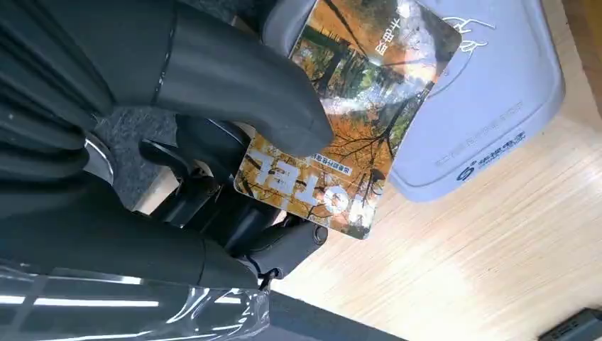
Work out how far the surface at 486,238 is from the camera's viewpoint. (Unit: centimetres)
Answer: 23.2 cm.
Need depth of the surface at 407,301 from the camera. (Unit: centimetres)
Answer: 27.1 cm.
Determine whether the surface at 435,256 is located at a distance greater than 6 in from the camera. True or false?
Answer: True.
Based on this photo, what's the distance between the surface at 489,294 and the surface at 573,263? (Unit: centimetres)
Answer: 7.9 cm.
